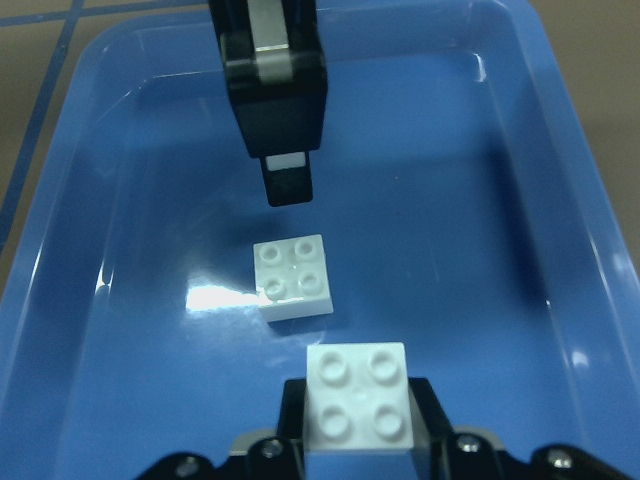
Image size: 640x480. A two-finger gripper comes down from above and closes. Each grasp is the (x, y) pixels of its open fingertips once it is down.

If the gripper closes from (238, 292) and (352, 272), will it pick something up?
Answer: Yes

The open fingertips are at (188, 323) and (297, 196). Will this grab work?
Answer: No

